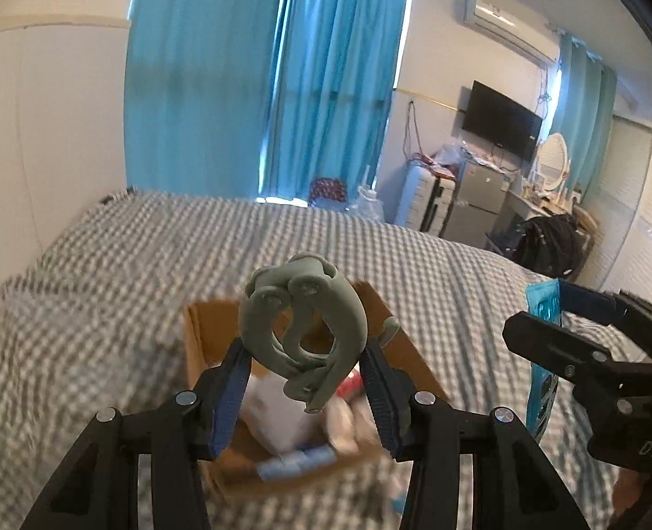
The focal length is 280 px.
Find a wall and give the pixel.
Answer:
[19, 144]

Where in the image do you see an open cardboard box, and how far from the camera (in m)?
(206, 331), 0.264 m

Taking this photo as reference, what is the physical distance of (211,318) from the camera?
0.258 m

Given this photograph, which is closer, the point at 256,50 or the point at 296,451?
the point at 296,451

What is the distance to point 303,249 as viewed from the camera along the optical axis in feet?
1.626

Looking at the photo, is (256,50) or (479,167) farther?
(479,167)

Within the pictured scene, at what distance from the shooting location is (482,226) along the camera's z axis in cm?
175.9

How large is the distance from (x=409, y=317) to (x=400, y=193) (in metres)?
1.830

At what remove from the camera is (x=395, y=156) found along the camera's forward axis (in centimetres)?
194.8

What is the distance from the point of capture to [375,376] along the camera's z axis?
0.091m

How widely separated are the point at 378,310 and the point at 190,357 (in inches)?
7.83

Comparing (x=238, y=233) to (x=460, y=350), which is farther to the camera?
(x=238, y=233)

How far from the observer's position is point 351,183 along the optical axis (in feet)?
7.203

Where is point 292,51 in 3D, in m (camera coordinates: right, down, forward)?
(-0.209, -1.562, 1.607)

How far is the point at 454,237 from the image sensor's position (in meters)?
1.823

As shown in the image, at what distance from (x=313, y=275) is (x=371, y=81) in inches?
85.20

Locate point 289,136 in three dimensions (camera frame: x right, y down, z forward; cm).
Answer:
(-26.7, -97.8, 197.2)

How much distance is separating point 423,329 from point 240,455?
1.020 feet

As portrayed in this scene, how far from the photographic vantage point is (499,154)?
1.773 metres

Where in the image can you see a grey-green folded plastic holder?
(304, 322)
